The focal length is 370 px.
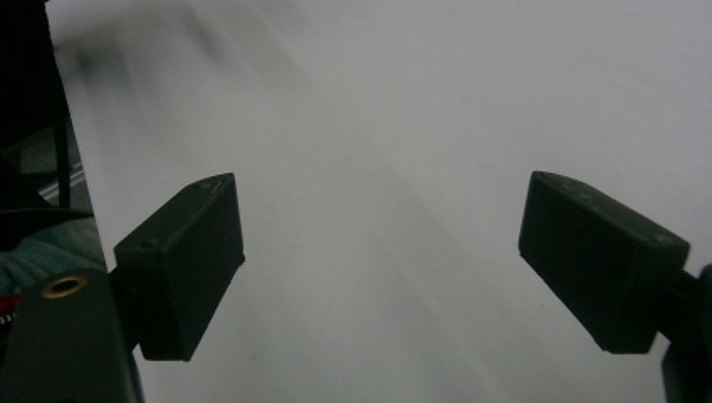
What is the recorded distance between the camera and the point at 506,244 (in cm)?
18.7

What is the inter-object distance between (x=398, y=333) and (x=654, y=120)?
19.2 centimetres

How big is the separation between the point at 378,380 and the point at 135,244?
134mm

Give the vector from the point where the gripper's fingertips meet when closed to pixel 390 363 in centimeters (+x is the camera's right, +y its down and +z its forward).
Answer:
(0.7, 6.9, 5.6)

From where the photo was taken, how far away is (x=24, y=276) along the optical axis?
272 mm

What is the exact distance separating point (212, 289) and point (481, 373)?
0.427ft

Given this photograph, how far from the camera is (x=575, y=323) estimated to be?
163 mm

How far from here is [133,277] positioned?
6.6 cm

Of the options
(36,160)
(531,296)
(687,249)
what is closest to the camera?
(687,249)

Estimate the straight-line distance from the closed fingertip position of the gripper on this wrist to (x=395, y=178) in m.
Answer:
0.109

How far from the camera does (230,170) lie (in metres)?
0.244

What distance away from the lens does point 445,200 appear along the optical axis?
20.6cm

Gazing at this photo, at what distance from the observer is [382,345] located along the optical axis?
6.83 inches

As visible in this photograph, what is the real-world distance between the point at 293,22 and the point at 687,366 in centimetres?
33.1

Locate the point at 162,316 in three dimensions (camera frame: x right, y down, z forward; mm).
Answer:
(-36, 22, 68)

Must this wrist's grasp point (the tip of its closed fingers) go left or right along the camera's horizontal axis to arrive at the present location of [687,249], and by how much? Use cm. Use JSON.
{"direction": "right", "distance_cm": 5.1}

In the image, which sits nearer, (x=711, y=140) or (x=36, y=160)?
(x=711, y=140)

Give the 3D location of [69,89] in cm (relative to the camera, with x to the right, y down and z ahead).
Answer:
(-25.3, -9.9, 32.1)

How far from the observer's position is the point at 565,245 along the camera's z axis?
0.086 meters

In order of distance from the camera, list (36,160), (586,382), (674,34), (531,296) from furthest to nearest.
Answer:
(36,160)
(674,34)
(531,296)
(586,382)

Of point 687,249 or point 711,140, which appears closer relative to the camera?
point 687,249

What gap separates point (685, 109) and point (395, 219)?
0.180m

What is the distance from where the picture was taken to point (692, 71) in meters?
0.223

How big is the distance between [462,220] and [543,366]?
0.077 meters

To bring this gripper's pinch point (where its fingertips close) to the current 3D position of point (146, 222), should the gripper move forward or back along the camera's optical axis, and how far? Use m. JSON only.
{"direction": "back", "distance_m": 0.038}

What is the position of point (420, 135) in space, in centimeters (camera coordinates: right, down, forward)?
(4.1, -4.2, 23.2)

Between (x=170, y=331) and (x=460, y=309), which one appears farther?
(x=460, y=309)
